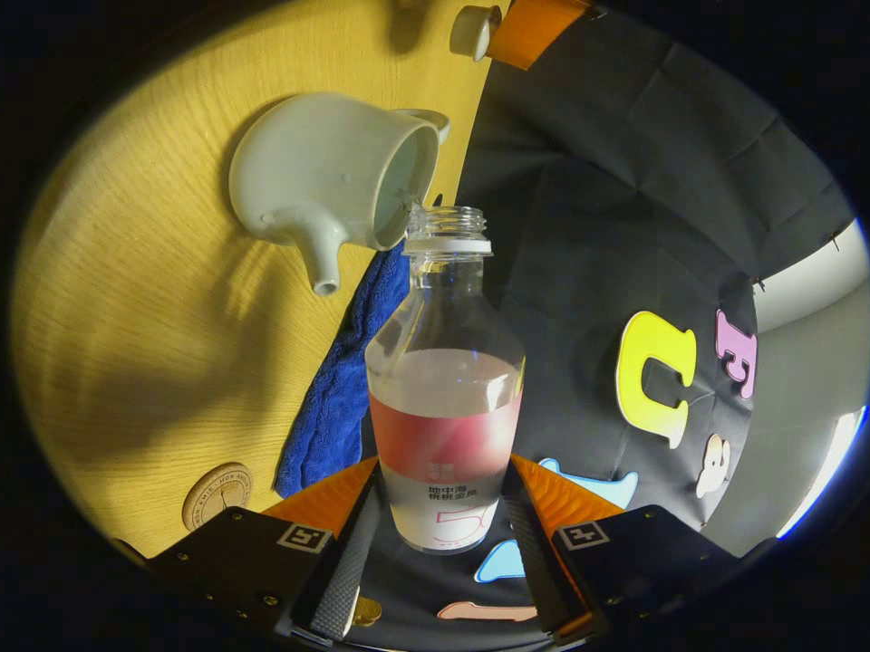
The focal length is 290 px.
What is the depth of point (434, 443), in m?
0.087
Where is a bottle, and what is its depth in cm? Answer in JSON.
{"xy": [445, 354], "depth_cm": 8.8}
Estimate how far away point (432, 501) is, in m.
0.098
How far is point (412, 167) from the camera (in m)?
0.117
